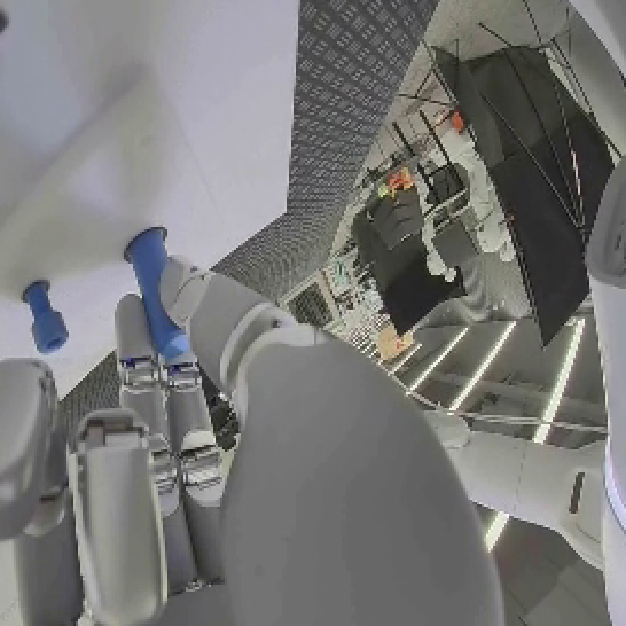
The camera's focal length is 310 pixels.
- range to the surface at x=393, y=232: 198.7 cm
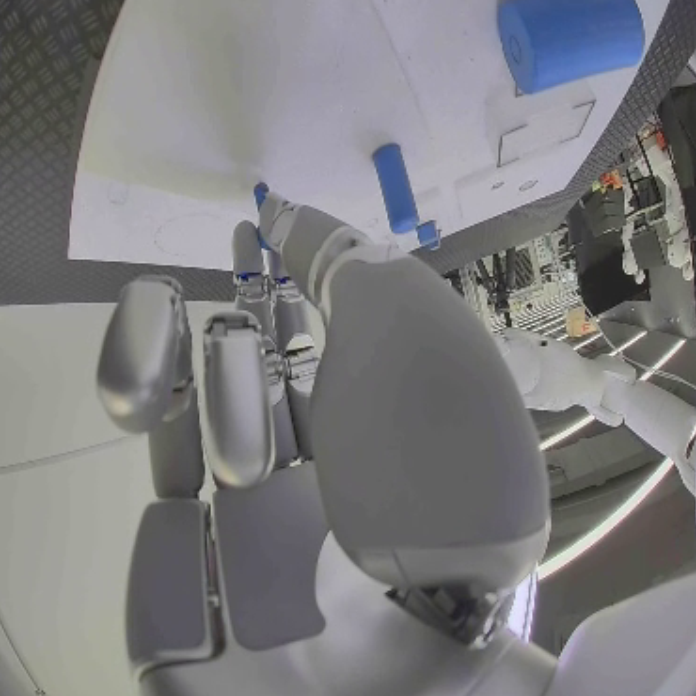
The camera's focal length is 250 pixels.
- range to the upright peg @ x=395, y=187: 11.5 cm
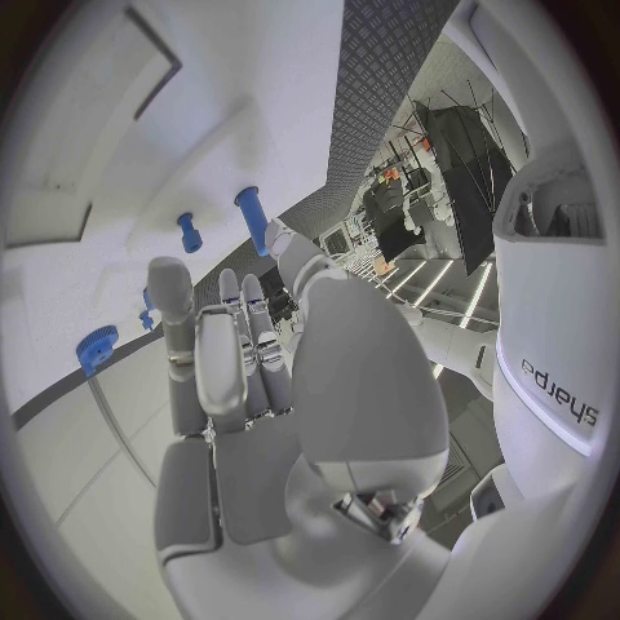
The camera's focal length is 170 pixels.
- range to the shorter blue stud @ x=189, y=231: 9.5 cm
